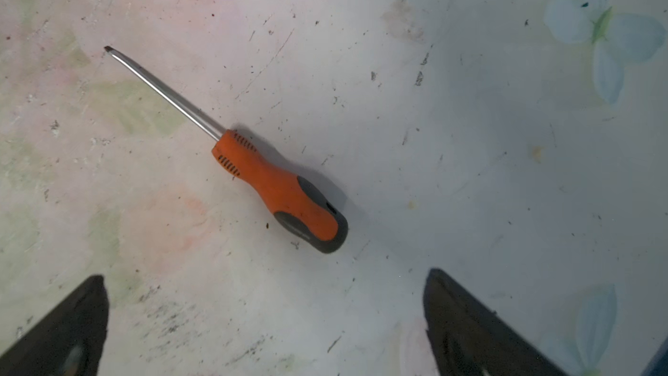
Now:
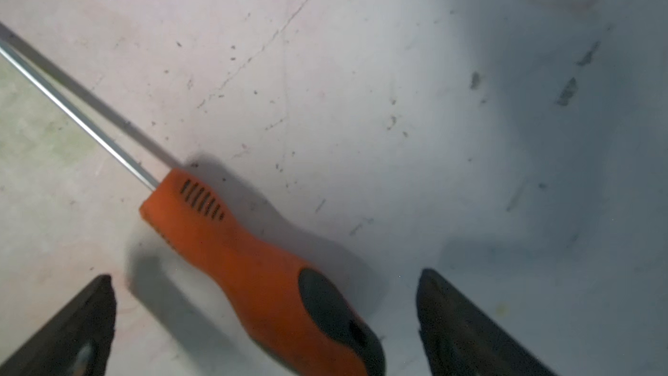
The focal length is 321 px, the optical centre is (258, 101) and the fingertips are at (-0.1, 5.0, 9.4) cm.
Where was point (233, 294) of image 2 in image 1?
[264, 190]
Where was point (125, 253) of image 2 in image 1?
[198, 186]
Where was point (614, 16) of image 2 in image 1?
[432, 40]
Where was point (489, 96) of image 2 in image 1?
[381, 83]
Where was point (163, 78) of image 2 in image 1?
[217, 84]
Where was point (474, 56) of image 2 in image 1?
[370, 63]
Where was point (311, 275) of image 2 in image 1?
[303, 179]
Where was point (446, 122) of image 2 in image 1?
[362, 98]
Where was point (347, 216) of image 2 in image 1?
[318, 154]
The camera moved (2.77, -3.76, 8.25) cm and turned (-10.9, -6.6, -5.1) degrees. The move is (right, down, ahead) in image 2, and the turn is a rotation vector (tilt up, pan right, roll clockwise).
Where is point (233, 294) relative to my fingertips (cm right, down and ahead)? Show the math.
Same point in image 1: (264, 190)
Lens distortion: small
With the camera's turn undone = (264, 190) rotated by (10.9, 6.6, 5.1) degrees = (295, 129)
Parallax in y = 129 - 294 = -165 px
Pixels from centre = 129 - 101 = 28 px
Depth = (focal length · move down - pixels from centre · move ahead) / parallax = (321 · (-3.76) - 28 · 8.25) / (-165) = (-1206.96 - 231) / (-165) = -1437.96 / (-165) = 8.7 cm
Right of the camera ≈ -0.7 cm
Down from the camera ≈ 4.9 cm
From the fingertips = (right, down, depth) - fingertips = (-0.7, 4.9, 8.7) - (-0.1, 5.0, 9.4) = (-0.6, -0.1, -0.7) cm
Between the fingers? yes
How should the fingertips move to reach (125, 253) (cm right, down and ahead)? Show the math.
Same point in image 1: (198, 186)
Lens distortion: small
With the camera's turn undone = (198, 186) rotated by (10.9, 6.6, 5.1) degrees = (233, 119)
Parallax in y = 119 - 253 = -134 px
Pixels from centre = 119 - 101 = 18 px
Depth = (focal length · move down - pixels from centre · move ahead) / parallax = (321 · (-3.76) - 18 · 8.25) / (-134) = (-1206.96 - 148.5) / (-134) = -1355.46 / (-134) = 10.1 cm
Right of the camera ≈ -4.2 cm
Down from the camera ≈ 4.5 cm
From the fingertips = (right, down, depth) - fingertips = (-4.2, 4.5, 10.1) - (-0.1, 5.0, 9.4) = (-4.1, -0.5, 0.7) cm
Between the fingers? maybe
